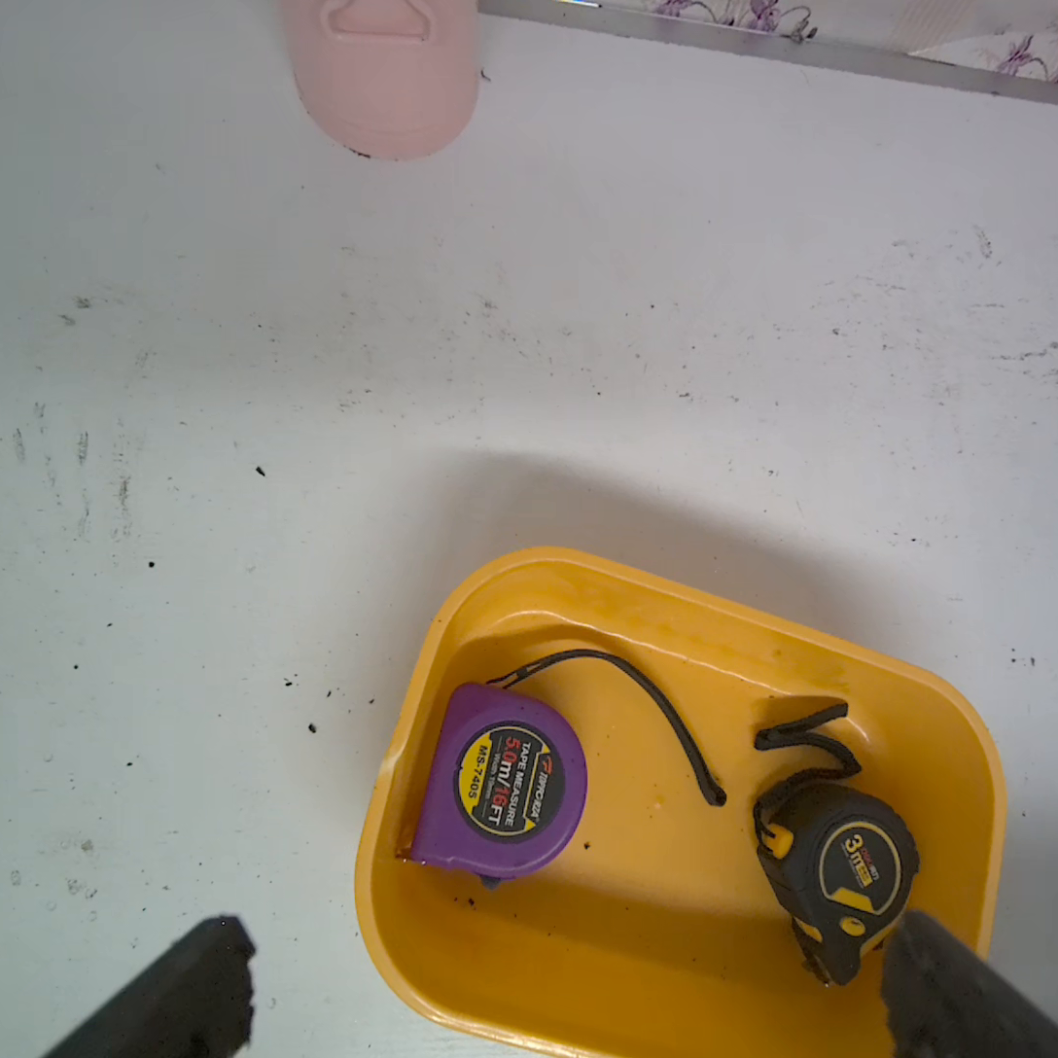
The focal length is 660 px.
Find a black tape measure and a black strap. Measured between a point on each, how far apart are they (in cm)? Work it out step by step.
Black tape measure: pixel (841, 861), depth ≈ 28.5 cm
Black strap: pixel (575, 653), depth ≈ 30.4 cm
Offset in the image plane ≈ 14.2 cm
Depth offset = 30.4 - 28.5 = 1.9 cm
Straight-line distance = √(offset in the image plane² + depth offset²) = √(14.2² + 1.9²) = 14.3 cm
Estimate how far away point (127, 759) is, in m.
0.278
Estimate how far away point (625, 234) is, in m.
0.352
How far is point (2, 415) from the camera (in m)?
0.289
